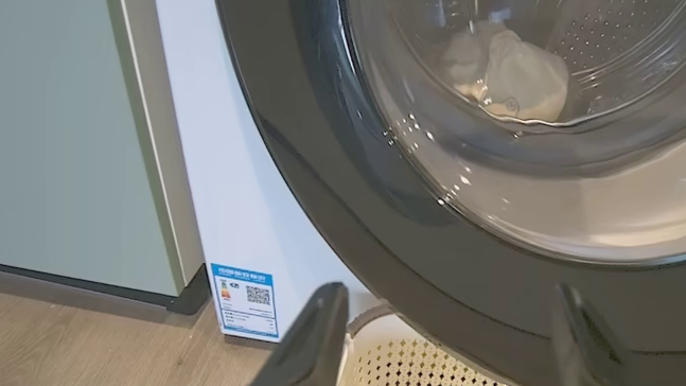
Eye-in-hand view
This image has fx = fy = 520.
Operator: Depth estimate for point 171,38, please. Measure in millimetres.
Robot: It's about 455 mm away.
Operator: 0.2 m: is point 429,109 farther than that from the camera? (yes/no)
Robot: Yes.
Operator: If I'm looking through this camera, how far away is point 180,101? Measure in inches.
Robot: About 19.1 in from the camera.
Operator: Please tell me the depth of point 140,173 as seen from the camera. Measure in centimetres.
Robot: I'd say 54.4 cm.
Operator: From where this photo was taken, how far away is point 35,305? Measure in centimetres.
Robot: Roughly 77.6 cm.
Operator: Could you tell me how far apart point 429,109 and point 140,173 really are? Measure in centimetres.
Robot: Around 29.1 cm.
